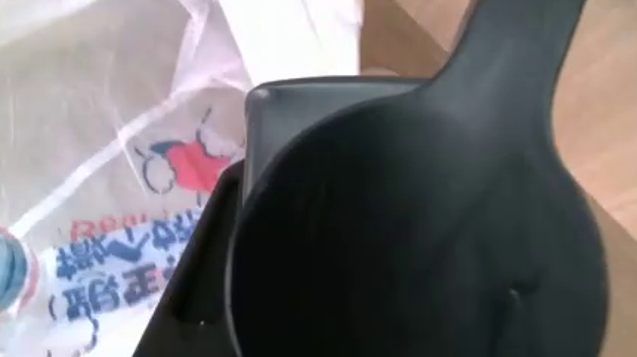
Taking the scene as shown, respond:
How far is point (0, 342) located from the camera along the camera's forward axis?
274 millimetres

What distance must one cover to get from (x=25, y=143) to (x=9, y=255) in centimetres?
11.3

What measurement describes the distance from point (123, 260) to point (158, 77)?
0.463ft

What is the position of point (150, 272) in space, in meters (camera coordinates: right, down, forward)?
(-0.111, 0.062, 0.308)

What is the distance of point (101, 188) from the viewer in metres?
0.320

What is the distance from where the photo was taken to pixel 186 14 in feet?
1.241

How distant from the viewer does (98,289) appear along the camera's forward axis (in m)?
0.297

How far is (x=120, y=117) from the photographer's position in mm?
341

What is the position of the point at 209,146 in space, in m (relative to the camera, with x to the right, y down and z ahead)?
(-0.081, -0.024, 0.355)

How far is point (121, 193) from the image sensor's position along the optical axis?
0.323 metres

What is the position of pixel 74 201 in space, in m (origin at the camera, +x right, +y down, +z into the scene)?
(-0.164, 0.015, 0.312)

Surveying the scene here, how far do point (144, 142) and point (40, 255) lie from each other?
0.338ft

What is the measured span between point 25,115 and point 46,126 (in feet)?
0.051

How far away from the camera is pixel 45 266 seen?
0.967ft

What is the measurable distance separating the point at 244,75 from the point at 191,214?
0.118 metres

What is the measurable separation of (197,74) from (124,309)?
0.597ft

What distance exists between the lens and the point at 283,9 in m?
0.295

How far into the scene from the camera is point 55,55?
13.32 inches
